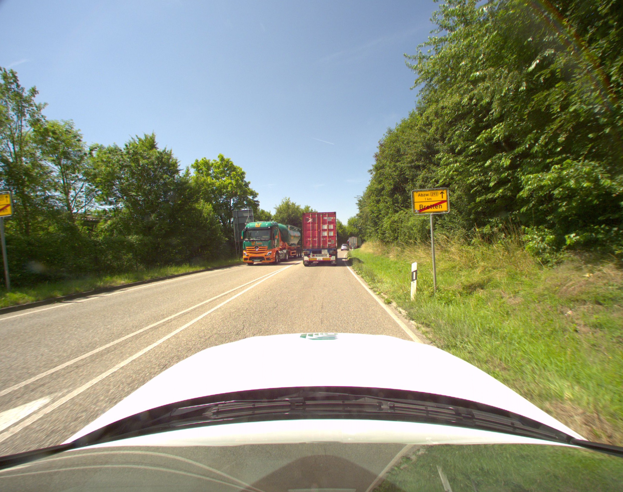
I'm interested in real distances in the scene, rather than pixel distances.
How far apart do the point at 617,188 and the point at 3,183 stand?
18.1 meters

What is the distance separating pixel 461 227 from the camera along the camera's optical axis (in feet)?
29.6

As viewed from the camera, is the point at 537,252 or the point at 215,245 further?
the point at 215,245

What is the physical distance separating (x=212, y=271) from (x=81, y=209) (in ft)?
27.9

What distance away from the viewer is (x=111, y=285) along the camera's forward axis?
884cm

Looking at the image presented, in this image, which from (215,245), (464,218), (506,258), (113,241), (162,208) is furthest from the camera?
(215,245)

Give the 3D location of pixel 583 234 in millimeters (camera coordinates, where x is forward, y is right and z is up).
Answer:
(5100, 5865, 213)

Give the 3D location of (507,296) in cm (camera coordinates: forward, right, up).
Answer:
(555, 455, -122)

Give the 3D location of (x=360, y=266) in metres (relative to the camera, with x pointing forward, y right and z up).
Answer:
(13.05, 2.48, -1.20)

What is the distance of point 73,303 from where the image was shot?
6.77 metres

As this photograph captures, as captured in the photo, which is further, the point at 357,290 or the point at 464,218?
the point at 464,218

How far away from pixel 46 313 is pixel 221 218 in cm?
2603

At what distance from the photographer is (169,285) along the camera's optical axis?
375 inches

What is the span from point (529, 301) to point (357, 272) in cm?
748

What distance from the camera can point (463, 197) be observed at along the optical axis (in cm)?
997

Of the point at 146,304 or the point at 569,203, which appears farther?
the point at 146,304

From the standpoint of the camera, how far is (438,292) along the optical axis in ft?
19.5

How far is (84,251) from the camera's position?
11.1m

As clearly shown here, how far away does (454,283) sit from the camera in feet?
24.5

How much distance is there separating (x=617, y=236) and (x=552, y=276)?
1.70 metres

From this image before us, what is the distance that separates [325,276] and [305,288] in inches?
118

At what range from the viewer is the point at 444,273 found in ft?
27.7

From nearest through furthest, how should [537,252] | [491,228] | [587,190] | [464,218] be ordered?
1. [587,190]
2. [537,252]
3. [491,228]
4. [464,218]
